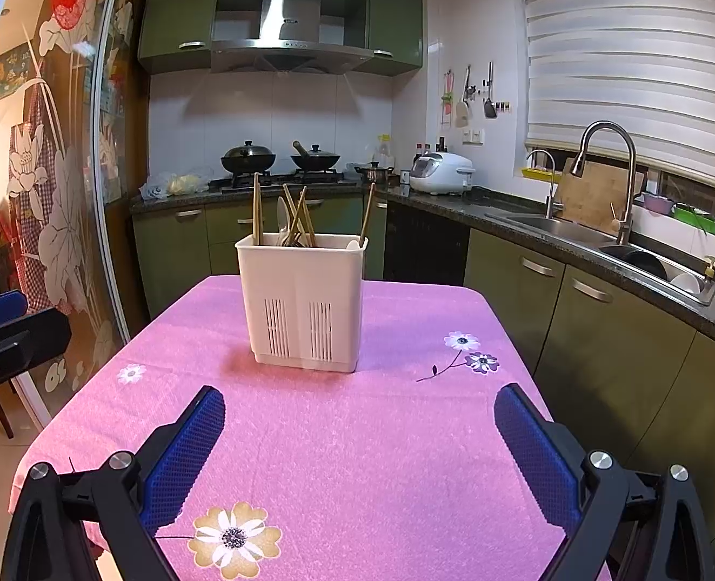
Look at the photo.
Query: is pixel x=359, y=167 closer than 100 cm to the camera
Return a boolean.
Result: False
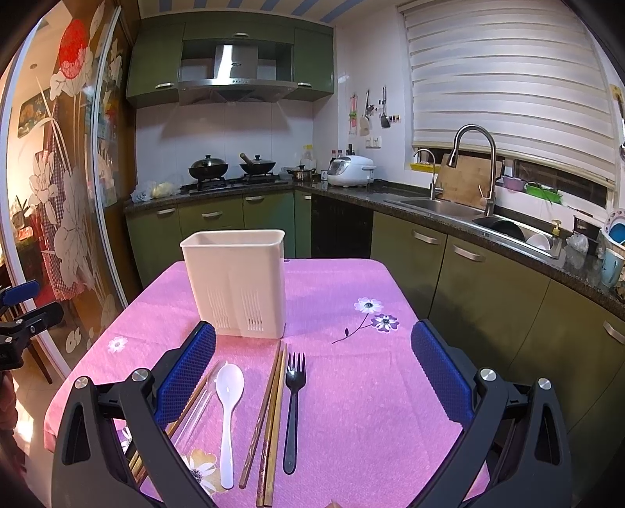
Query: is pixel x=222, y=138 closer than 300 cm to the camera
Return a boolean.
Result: True
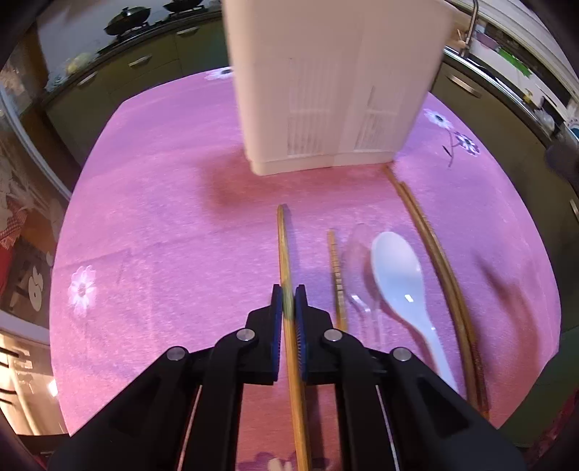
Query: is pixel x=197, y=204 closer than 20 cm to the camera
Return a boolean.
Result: True
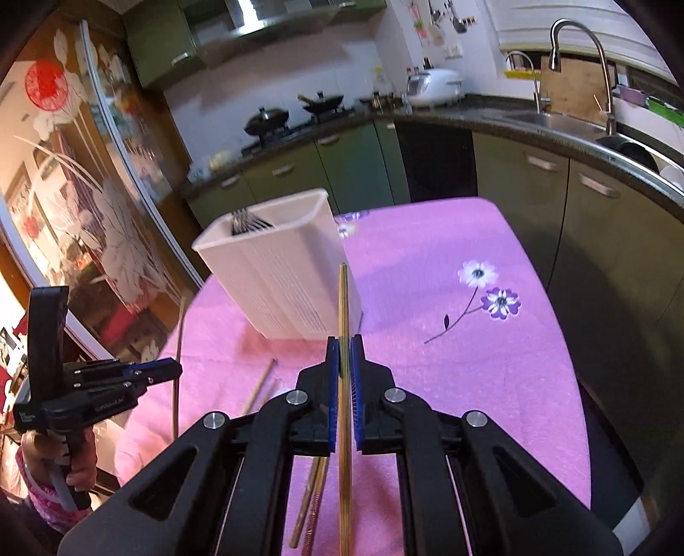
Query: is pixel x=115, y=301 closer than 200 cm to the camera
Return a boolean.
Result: True
